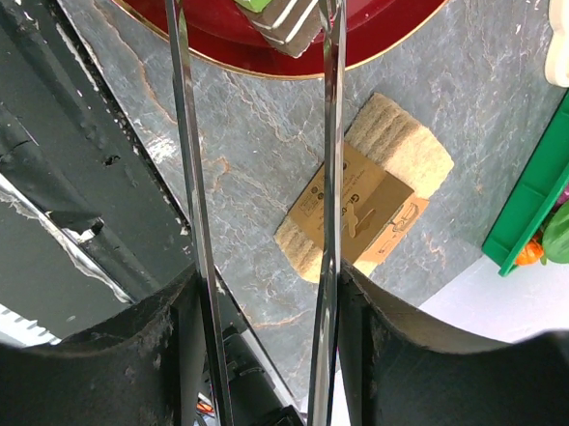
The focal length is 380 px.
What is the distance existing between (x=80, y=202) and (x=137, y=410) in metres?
0.173

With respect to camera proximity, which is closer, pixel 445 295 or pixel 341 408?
pixel 341 408

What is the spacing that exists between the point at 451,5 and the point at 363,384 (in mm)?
300

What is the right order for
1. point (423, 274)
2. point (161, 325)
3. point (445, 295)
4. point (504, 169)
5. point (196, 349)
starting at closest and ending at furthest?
point (161, 325), point (196, 349), point (504, 169), point (423, 274), point (445, 295)

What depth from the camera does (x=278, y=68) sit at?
0.206m

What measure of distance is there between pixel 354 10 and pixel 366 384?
22.4 centimetres

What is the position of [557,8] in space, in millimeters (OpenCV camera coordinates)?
(256, -192, 363)

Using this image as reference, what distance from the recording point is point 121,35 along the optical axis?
175mm

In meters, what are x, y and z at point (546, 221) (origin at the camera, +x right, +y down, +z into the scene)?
(0.421, 0.014, 0.613)

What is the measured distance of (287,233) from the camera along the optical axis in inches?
12.56

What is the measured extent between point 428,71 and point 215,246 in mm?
229

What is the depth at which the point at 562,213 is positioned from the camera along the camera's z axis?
1.940 ft

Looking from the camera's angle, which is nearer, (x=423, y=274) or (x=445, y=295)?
(x=423, y=274)

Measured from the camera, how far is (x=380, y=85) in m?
0.297

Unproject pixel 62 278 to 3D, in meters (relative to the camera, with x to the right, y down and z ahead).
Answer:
(-0.137, 0.040, 0.227)

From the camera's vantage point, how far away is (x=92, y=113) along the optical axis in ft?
0.612

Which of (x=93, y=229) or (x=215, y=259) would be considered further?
(x=215, y=259)

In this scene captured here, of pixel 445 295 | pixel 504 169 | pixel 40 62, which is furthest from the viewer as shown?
pixel 445 295

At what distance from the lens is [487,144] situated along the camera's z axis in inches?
18.52

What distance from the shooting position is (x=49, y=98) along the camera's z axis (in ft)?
0.563

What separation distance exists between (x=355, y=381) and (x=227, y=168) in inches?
7.21

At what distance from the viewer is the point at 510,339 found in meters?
0.687

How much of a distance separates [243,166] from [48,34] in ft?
0.446
